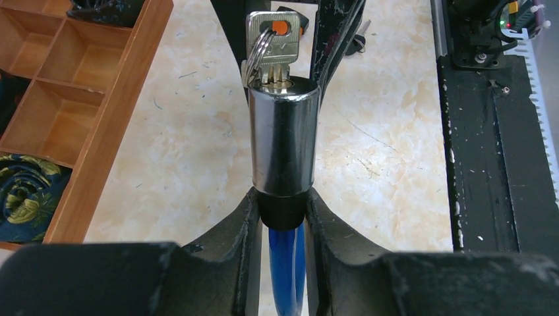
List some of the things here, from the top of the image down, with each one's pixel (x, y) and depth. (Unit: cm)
- silver key: [282, 51]; 9.1 cm
- wooden compartment tray: [87, 78]; 36.1 cm
- dark floral cloth: [31, 188]; 28.4 cm

